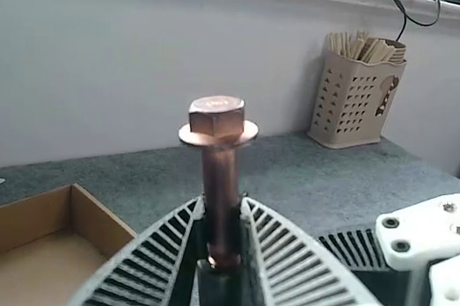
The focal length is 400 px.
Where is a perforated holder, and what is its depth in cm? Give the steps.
Position in the image: (357, 91)
Opposite edges: (345, 147), (365, 63)
Span in the image = √((365 - 345)² + (147 - 63)²) = 86 px
Physical span ≈ 15.5 cm
Depth = focal length × physical span / span in the image = 400 × 15.5 / 86 = 72.1 cm
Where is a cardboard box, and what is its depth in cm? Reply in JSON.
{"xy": [25, 253], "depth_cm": 36.2}
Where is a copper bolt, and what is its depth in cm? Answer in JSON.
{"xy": [216, 128], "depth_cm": 11.0}
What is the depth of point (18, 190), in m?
0.443
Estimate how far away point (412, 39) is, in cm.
80.7
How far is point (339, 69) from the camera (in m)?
0.678
